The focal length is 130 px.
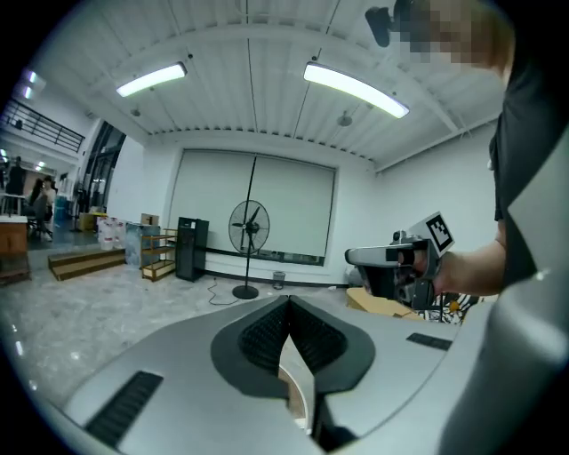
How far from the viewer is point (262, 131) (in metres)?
2.334

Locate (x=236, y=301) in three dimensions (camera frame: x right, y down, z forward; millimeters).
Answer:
(-734, 1062, 1738)

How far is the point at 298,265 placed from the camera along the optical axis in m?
2.777

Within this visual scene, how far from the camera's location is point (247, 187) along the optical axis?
8.744 feet

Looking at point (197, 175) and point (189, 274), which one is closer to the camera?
point (189, 274)

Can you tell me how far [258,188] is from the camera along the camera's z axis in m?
2.688

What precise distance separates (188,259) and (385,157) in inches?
173.86

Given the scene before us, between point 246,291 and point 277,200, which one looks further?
point 277,200

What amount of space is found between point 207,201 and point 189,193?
0.495m

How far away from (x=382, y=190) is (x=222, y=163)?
3.684 metres

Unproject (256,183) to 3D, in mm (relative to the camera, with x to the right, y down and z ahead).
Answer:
(-632, -940, 2684)

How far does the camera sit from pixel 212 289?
192.2 centimetres

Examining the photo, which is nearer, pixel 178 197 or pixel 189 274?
pixel 189 274

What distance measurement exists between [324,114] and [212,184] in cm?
250.0

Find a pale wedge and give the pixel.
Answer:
(297, 378)

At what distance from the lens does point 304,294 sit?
2.292 meters

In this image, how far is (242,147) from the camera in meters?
2.491

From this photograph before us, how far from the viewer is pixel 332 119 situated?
177.1 centimetres
